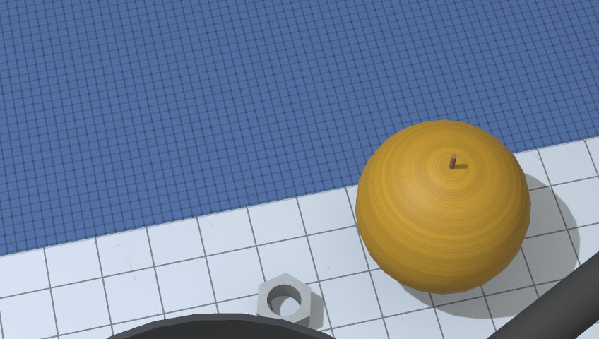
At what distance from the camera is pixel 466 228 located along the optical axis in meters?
0.63

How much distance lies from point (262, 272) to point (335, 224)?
0.152ft

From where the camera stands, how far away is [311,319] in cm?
68.3

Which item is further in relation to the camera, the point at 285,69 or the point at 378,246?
the point at 285,69

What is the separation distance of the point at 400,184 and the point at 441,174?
19 millimetres

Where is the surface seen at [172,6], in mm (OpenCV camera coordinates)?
(-156, -200, 1708)

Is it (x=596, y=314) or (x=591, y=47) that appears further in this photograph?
(x=591, y=47)

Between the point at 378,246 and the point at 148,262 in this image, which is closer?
the point at 378,246

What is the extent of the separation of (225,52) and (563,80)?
406 mm

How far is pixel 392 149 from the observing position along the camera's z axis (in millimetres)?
653

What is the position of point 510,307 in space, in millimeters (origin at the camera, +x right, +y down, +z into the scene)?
(104, 68, 688)

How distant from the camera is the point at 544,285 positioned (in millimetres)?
694

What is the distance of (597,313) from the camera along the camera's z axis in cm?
55.2

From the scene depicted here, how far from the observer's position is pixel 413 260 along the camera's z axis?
64.1cm

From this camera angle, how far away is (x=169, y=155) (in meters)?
1.60

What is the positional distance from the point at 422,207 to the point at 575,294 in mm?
103

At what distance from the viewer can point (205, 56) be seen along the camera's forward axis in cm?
167.2
